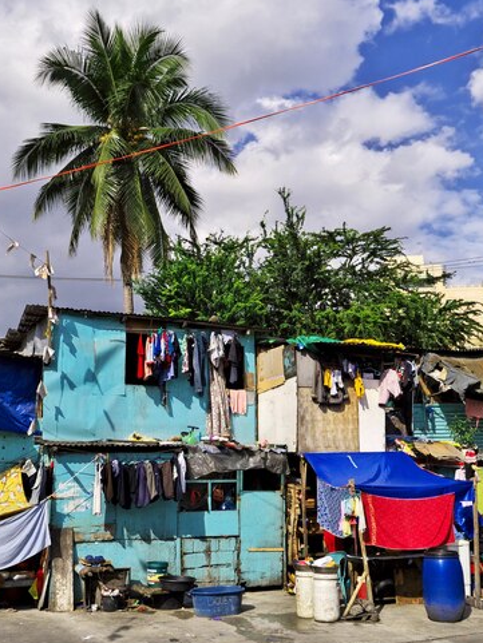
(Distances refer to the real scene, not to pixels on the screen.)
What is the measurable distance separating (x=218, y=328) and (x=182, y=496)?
4238 mm

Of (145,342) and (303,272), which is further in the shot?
(303,272)

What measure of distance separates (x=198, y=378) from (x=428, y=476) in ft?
18.9

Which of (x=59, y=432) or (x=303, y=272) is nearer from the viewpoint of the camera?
(x=59, y=432)

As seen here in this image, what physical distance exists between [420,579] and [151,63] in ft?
54.3

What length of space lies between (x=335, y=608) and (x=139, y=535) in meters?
4.65

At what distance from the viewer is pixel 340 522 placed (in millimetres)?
14471

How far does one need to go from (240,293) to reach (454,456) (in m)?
13.7

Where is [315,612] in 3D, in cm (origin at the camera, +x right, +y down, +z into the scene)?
(139, 551, 1303)

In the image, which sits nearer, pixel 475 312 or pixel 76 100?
pixel 76 100

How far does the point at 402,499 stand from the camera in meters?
14.7

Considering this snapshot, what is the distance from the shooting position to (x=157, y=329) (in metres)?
16.6

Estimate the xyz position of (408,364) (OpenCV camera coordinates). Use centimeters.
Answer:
(451, 116, 1872)

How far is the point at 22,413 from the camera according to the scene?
15.8 meters

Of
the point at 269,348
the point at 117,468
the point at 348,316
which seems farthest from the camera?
the point at 348,316

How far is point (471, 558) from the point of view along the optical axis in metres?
15.1

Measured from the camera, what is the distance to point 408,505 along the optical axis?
14.7m

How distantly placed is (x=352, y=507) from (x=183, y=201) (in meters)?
10.7

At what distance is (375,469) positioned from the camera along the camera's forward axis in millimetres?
15566

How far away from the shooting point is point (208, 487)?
1607 cm

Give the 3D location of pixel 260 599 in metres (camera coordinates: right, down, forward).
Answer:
(0.41, 6.08, 15.06)

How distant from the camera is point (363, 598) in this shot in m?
14.0

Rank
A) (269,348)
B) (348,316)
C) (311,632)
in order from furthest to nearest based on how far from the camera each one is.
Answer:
(348,316) → (269,348) → (311,632)
